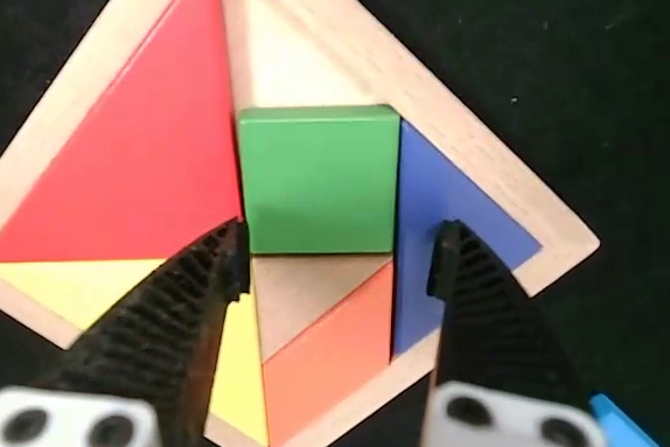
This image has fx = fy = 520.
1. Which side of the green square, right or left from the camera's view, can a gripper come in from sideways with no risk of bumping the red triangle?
right
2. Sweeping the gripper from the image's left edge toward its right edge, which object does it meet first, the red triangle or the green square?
the red triangle
